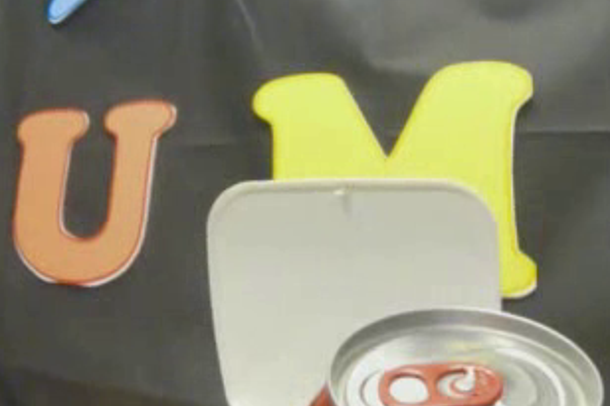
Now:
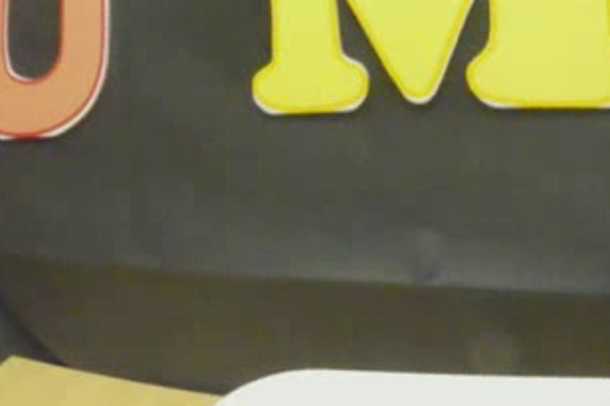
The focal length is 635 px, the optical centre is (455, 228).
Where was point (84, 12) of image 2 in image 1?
[129, 193]
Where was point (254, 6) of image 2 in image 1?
hidden
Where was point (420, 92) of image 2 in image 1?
hidden
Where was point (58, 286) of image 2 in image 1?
[74, 403]
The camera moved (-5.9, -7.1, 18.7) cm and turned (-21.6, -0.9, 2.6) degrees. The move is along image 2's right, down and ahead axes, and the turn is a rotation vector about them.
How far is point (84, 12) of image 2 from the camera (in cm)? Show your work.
Match in image 1: (129, 193)
Lens distortion: too large to triangulate
Depth by eye ≈ 55.1 cm
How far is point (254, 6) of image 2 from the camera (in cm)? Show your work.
Match in image 1: hidden, so can't triangulate
Depth by eye ≈ 52.9 cm
